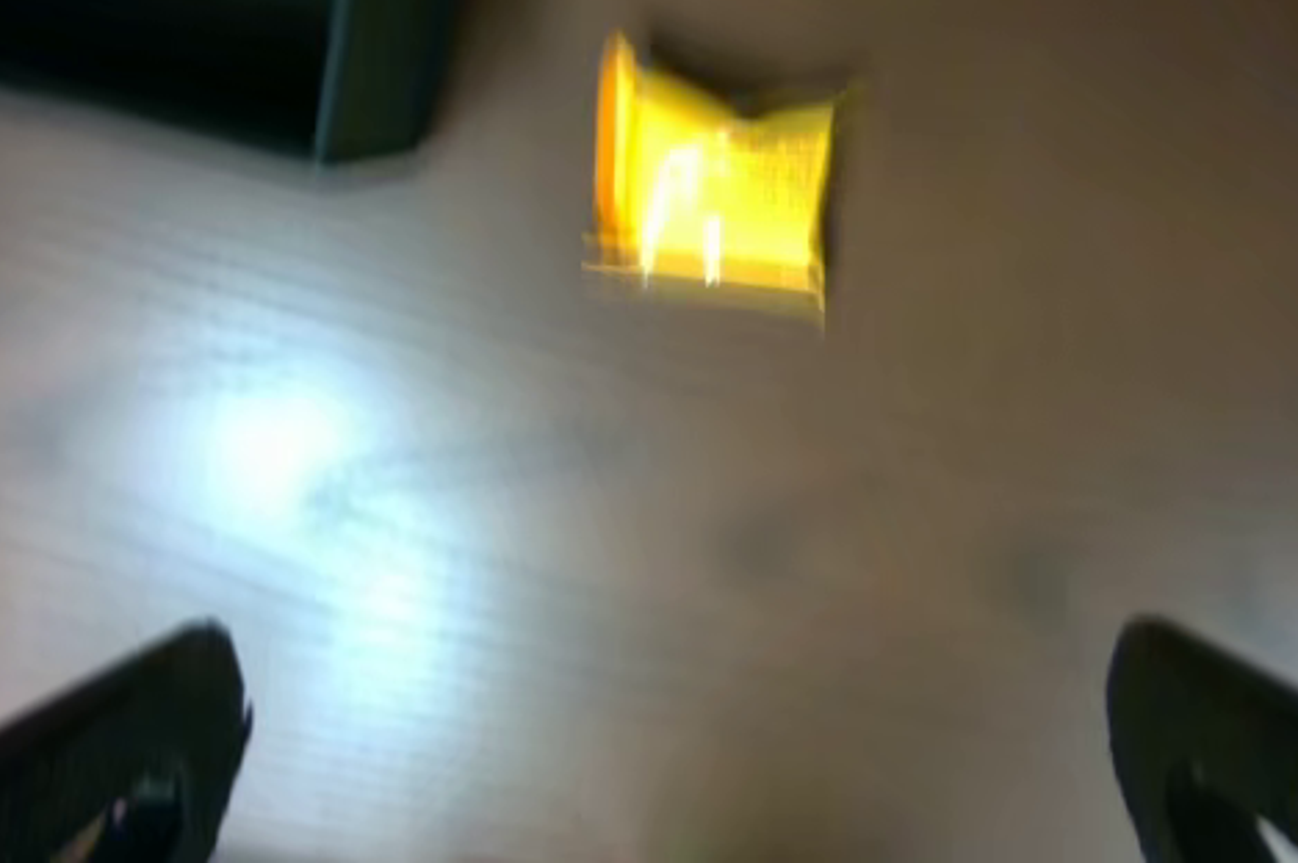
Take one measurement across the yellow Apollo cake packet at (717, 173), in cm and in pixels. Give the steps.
True span ≈ 6.2 cm
Edge pixels: (598, 156), (822, 189)
Span in the image = √((822 − 598)² + (189 − 156)²) = 226 px
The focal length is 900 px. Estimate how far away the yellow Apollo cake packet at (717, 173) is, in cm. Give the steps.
Distance from the camera = focal length × true span ÷ span in the image = 900 × 6.2 ÷ 226 = 24.7 cm
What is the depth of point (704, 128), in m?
0.239
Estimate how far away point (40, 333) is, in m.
0.276
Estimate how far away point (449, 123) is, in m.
0.263
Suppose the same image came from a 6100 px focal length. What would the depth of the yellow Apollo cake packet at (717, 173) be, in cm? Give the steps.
Distance from the camera = focal length × true span ÷ span in the image = 6100 × 6.2 ÷ 226 = 167.3 cm
